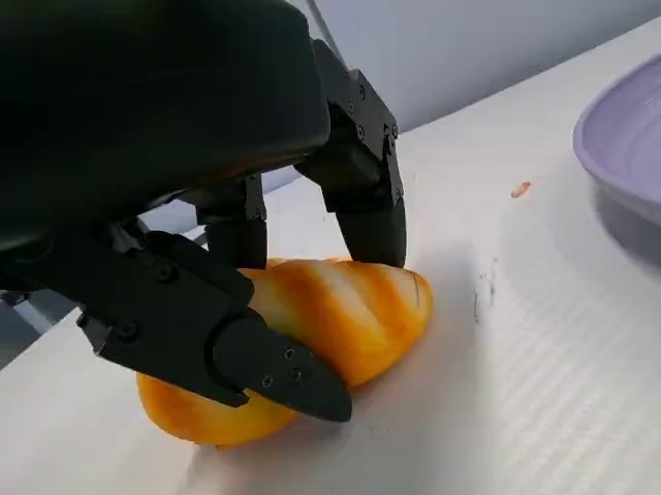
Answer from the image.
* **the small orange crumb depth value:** 21 centimetres
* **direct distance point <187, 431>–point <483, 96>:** 40 centimetres
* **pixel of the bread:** <341, 310>
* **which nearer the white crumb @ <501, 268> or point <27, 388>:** no white crumb in this image
